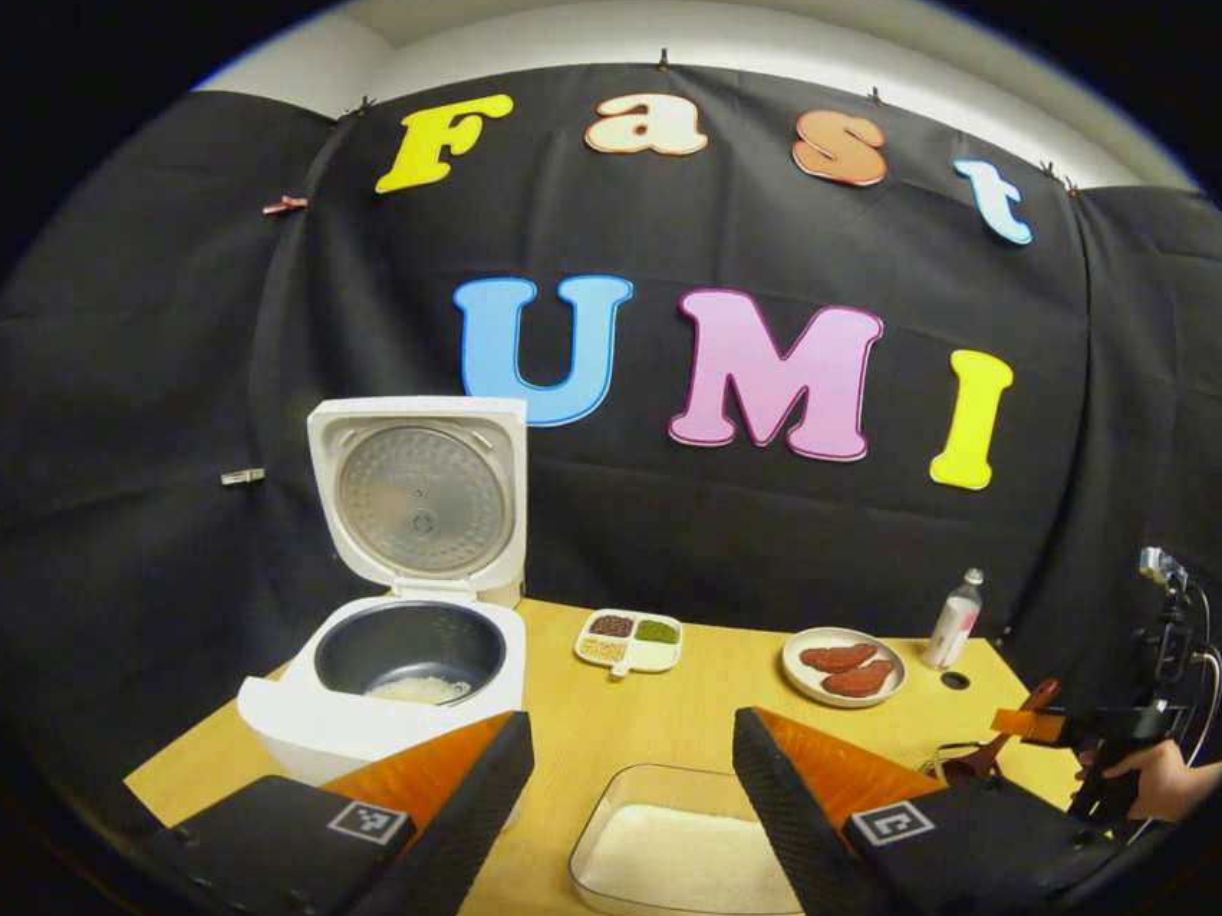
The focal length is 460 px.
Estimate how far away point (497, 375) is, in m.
0.784
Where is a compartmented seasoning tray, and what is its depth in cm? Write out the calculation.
Position in the image: (628, 639)
Edges: (577, 636), (679, 653)
Apparent size = sqrt((679 - 577)**2 + (653 - 636)**2) = 103 px
Actual size ~ 16.2 cm
Depth = focal length * actual size / apparent size = 460 * 16.2 / 103 = 72.3 cm
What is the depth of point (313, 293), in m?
0.742
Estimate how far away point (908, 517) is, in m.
0.746
